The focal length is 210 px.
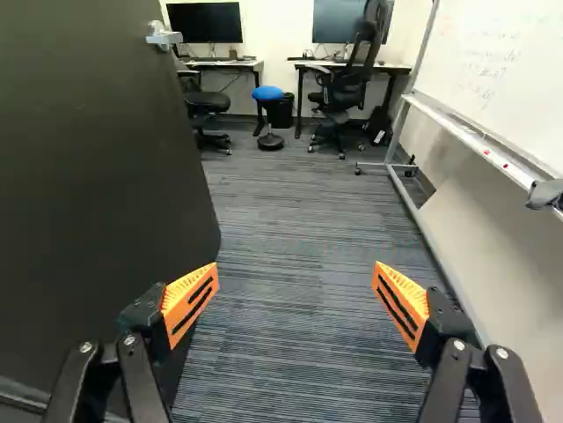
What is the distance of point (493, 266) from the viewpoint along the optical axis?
90.9 cm

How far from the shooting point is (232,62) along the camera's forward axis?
2.391m

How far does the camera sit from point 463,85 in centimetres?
101.9

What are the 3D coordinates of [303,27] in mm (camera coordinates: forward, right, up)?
(2429, 172, 2260)

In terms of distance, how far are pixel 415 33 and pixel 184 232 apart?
301.1cm

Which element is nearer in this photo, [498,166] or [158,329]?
[158,329]

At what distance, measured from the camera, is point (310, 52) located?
8.423 ft

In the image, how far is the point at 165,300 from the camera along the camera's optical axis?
129 mm

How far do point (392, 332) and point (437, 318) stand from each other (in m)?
1.038

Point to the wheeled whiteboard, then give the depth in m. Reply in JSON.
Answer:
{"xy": [501, 63], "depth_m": 0.796}

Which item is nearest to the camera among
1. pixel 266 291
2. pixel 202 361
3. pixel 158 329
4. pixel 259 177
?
pixel 158 329

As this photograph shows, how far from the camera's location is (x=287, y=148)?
2.461 m

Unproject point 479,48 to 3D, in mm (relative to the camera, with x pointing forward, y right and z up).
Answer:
(913, 865, 778)

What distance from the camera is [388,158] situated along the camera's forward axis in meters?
1.918

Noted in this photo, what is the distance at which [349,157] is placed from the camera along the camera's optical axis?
2304mm

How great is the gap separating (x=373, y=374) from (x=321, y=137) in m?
2.507

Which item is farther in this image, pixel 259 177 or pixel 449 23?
pixel 259 177

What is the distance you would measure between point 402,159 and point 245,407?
96.19 inches
